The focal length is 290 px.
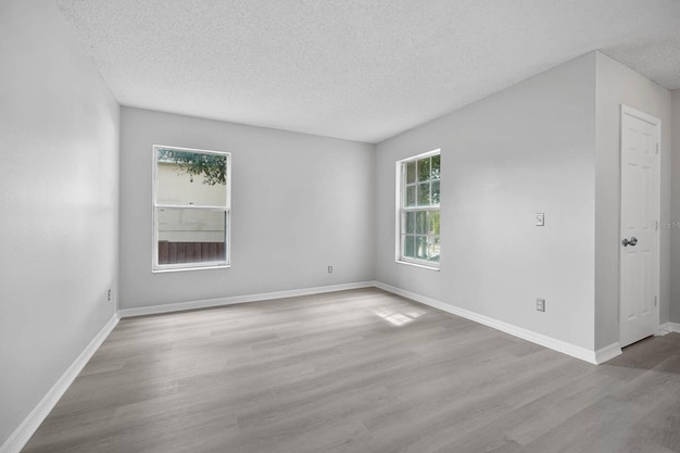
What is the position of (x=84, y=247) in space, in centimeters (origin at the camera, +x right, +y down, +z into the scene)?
(-209, 17, 240)

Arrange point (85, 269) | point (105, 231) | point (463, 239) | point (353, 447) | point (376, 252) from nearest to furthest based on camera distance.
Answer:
point (353, 447), point (85, 269), point (105, 231), point (463, 239), point (376, 252)

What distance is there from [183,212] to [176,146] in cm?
89

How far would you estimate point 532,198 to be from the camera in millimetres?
2860

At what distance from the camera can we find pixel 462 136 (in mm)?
3613

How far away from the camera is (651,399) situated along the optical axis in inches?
75.3

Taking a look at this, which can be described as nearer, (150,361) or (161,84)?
(150,361)

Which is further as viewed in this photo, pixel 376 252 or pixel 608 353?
pixel 376 252

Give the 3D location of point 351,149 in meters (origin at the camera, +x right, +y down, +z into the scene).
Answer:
(0.21, -1.37, 5.17)

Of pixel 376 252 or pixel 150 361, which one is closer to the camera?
pixel 150 361

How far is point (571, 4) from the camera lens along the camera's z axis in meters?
1.90

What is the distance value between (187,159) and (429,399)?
3993 millimetres

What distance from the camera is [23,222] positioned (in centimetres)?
159

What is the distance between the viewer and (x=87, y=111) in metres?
2.47

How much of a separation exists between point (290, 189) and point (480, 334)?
3252 mm

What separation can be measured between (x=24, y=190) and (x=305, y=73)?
2246 mm

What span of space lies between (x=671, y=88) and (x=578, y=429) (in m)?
3.69

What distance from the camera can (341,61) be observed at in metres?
2.59

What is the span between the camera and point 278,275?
4.56m

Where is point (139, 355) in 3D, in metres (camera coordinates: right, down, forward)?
(-1.75, 1.13, 2.57)

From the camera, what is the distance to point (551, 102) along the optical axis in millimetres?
2698

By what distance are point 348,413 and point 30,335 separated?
1867 millimetres

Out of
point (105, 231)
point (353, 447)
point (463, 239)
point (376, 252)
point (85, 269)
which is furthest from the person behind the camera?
point (376, 252)
